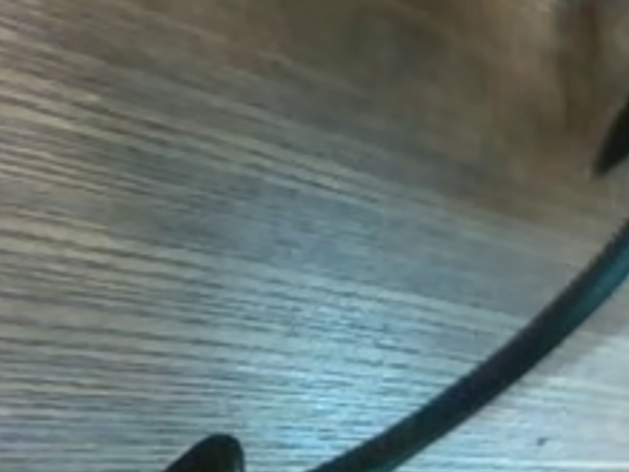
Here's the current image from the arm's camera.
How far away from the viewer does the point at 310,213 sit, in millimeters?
156mm
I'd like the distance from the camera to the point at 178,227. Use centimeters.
14.6cm
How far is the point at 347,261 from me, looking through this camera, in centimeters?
16.5cm
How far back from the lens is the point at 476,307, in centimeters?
18.6cm
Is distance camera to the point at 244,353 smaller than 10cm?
no
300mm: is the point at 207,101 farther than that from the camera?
no
